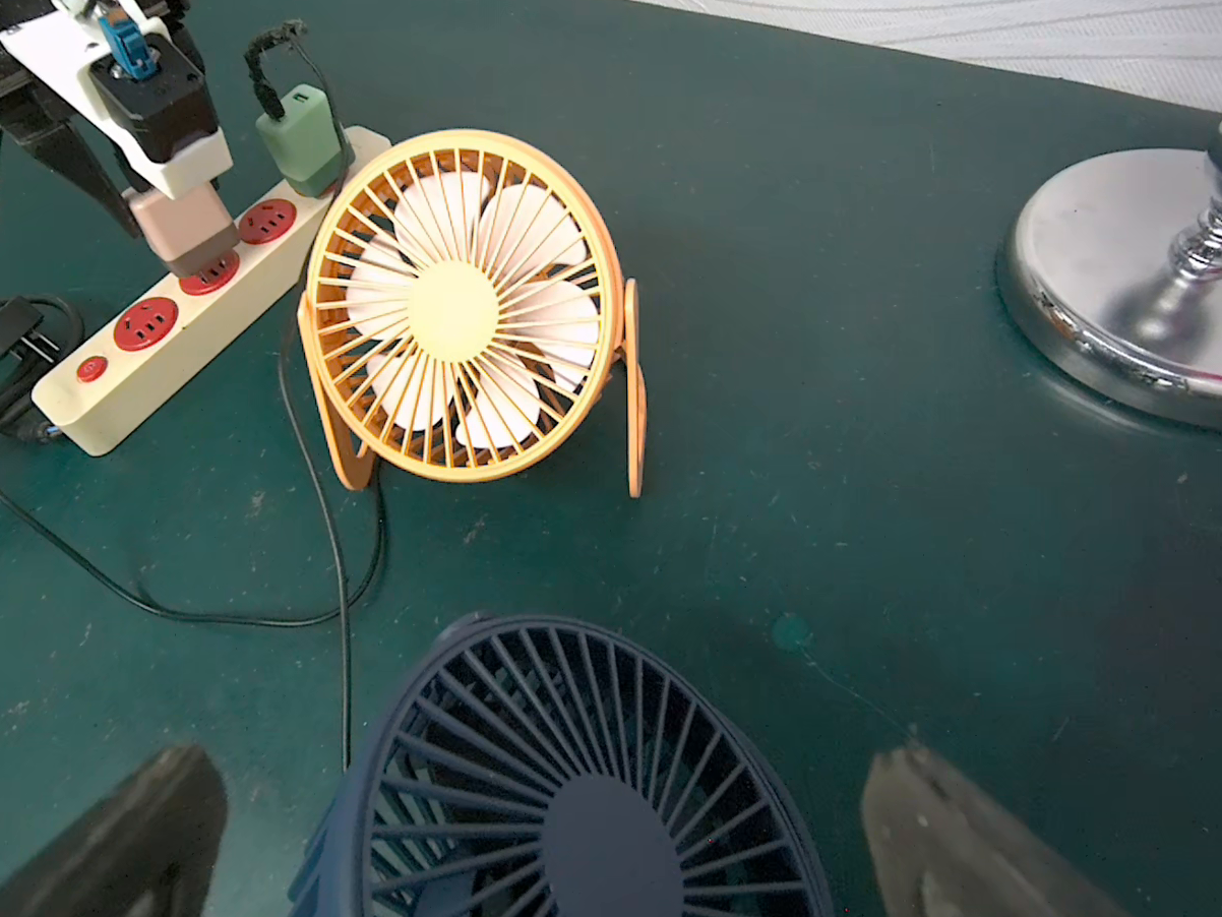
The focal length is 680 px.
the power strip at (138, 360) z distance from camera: 38.1 cm
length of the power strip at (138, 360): 19.4 cm
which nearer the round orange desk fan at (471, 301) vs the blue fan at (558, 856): the blue fan
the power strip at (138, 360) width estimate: 5.5 cm
